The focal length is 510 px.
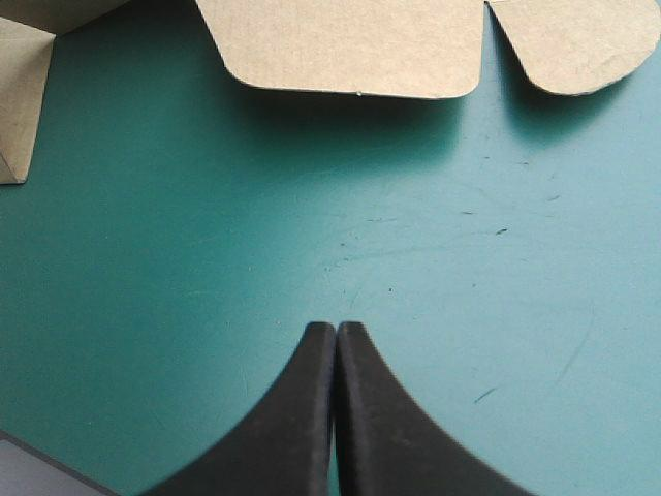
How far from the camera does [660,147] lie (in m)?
0.268

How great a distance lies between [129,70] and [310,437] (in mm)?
288

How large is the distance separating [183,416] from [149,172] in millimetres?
130

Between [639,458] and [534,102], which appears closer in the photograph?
[639,458]

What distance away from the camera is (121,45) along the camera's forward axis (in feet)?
1.031

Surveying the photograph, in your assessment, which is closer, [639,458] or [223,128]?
[639,458]

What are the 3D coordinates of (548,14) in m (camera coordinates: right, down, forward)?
(0.125, -0.120, 0.294)

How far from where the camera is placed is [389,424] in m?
0.077

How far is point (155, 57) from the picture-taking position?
30.9cm

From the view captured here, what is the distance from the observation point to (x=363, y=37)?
268 millimetres

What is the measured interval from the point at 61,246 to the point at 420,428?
0.247 metres

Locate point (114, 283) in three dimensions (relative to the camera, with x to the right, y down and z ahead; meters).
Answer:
(-0.109, 0.030, 0.259)

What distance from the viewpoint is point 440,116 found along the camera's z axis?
0.282 m

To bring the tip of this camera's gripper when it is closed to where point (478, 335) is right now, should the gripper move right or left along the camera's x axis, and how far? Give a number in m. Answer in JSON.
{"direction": "right", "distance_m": 0.068}

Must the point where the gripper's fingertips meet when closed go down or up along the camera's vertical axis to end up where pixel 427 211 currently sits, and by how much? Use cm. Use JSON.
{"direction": "up", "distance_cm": 3.9}

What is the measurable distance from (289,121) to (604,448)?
0.218 meters

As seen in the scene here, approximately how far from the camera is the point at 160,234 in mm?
268

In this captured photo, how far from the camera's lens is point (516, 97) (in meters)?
0.284

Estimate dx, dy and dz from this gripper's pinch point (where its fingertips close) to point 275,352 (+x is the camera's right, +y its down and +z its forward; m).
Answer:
(-0.027, 0.029, 0.120)

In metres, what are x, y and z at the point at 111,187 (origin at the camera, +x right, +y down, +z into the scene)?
(-0.119, -0.020, 0.280)

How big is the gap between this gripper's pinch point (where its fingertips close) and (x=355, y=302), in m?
0.126

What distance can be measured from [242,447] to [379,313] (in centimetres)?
17.9

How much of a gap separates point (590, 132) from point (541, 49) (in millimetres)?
54

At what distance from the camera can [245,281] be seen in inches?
10.05

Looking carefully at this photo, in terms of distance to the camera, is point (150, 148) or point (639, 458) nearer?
point (639, 458)
